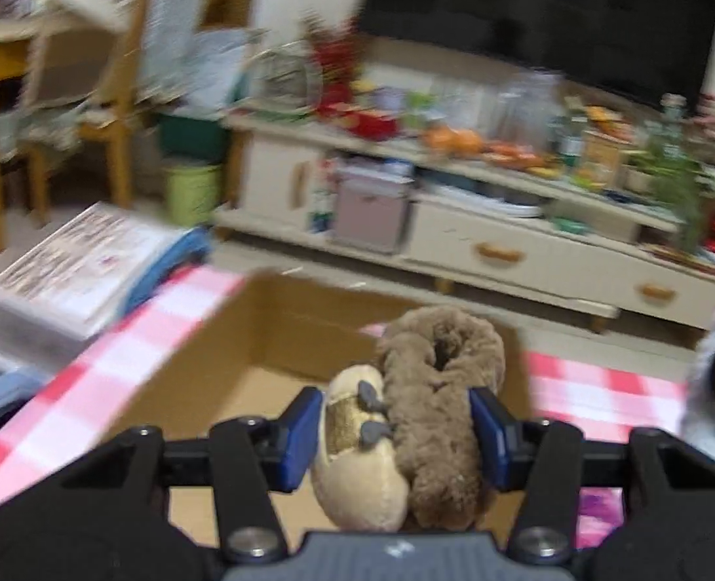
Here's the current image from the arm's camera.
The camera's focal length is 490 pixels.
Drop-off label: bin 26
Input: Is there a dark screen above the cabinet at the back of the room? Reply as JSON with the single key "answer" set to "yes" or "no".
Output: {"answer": "yes"}
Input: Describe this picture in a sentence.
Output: A black gripper with blue pads holds fuzzy brown and cream items above a box on a checked cloth, with a cluttered white cabinet in the background.
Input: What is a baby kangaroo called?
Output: A joey
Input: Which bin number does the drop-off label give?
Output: The label gives bin 26.
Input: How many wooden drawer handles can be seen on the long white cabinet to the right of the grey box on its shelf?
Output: There are two wooden handles to the right of the grey box.
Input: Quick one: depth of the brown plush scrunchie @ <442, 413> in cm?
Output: Approximately 12.6 centimeters
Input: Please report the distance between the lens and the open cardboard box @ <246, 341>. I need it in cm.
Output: Approximately 37.4 centimeters
